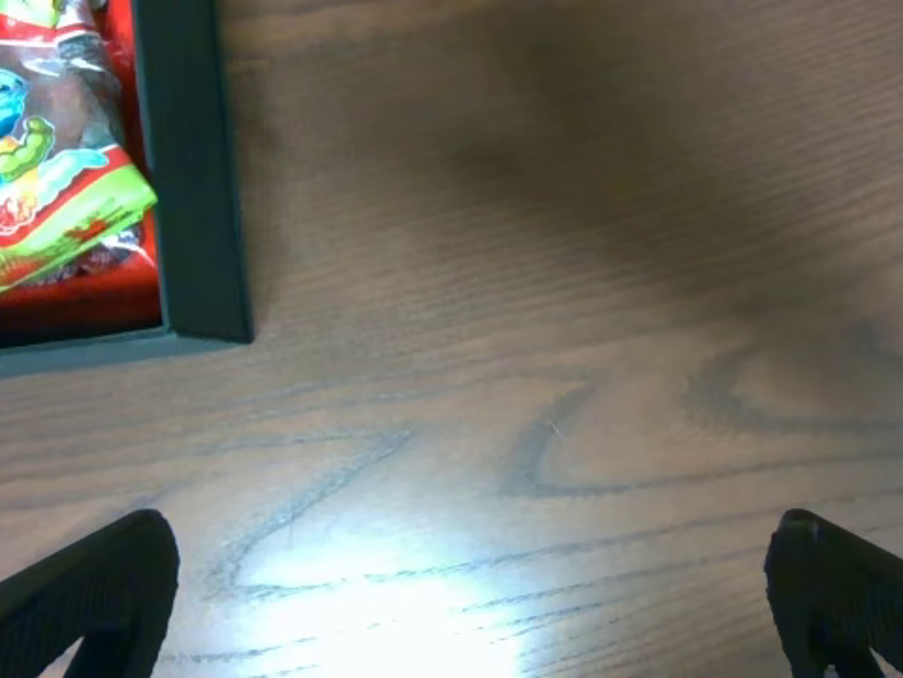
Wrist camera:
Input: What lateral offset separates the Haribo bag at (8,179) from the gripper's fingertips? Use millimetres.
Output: About 143 mm left, I think.
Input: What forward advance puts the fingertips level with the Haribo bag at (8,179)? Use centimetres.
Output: Approximately 11.7 cm.
